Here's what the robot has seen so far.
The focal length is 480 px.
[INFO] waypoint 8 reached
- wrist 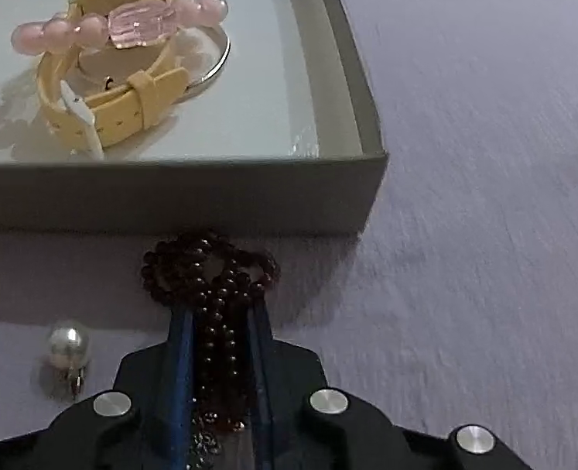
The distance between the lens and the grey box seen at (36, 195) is 12 cm.
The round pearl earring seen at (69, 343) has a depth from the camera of 11 cm.
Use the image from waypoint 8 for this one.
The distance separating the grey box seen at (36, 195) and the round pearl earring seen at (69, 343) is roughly 4 cm.
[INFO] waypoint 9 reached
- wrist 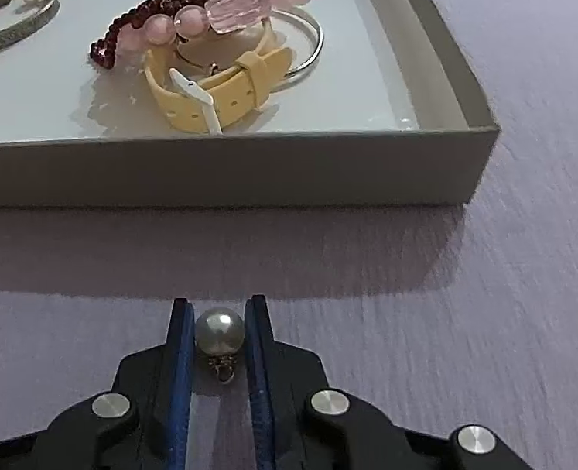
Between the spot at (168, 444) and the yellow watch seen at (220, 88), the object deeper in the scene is the yellow watch seen at (220, 88).
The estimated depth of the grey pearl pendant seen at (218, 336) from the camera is 12 cm.
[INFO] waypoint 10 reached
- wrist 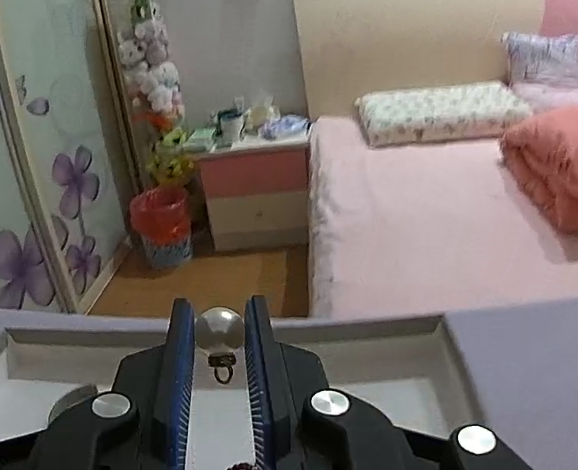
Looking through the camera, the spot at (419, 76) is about 195 cm away.
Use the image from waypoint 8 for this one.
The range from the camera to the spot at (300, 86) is 19 cm.
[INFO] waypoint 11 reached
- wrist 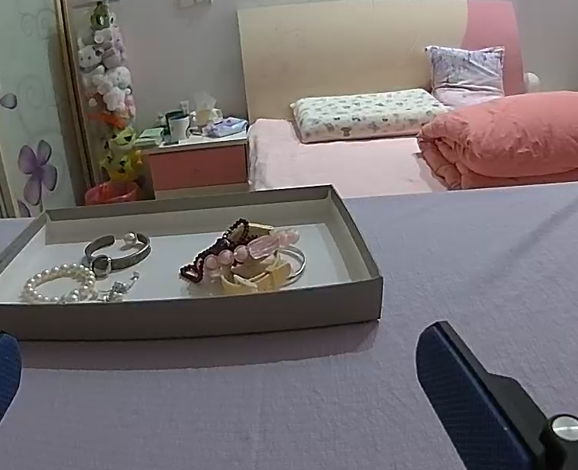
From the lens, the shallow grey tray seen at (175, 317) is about 32 cm away.
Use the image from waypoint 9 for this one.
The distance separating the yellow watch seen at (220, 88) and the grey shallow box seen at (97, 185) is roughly 5 cm.
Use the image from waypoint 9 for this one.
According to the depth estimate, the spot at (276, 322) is 13 cm from the camera.
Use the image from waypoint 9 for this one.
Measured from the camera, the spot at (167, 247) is 15 cm away.
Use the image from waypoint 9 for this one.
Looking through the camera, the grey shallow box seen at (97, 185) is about 14 cm away.
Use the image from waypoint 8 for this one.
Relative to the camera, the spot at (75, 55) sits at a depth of 15 cm.
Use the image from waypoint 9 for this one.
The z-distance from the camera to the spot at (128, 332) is 13 cm.
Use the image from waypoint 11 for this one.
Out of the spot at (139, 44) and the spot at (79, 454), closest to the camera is the spot at (79, 454).
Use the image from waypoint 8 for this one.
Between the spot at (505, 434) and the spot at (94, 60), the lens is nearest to the spot at (505, 434).
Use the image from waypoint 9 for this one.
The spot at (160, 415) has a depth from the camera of 8 cm.
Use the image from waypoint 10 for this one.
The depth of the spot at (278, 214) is 195 cm.
